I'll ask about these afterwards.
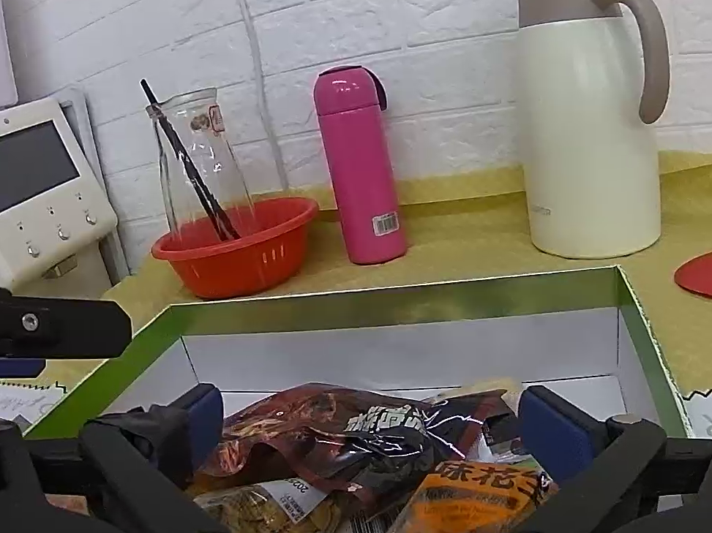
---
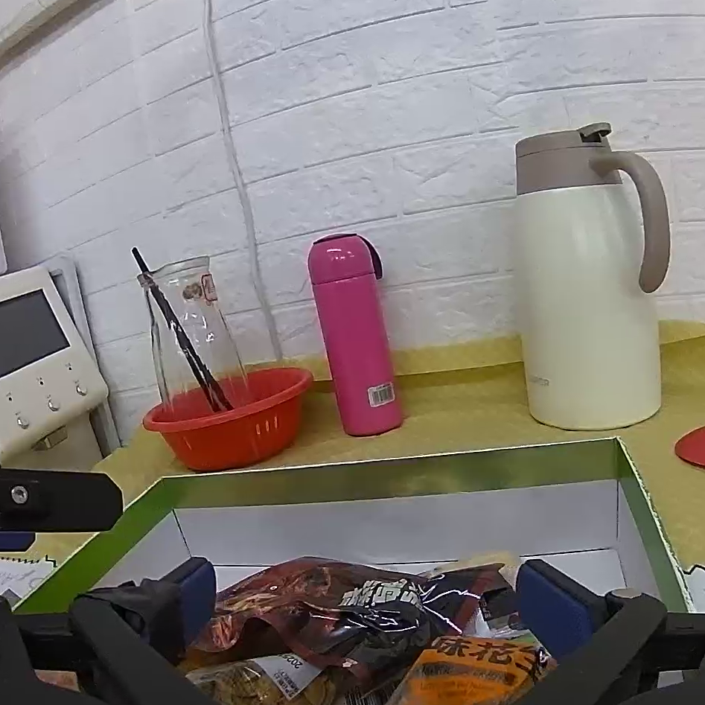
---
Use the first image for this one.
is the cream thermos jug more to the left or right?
right

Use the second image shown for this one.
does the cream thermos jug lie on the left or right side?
right

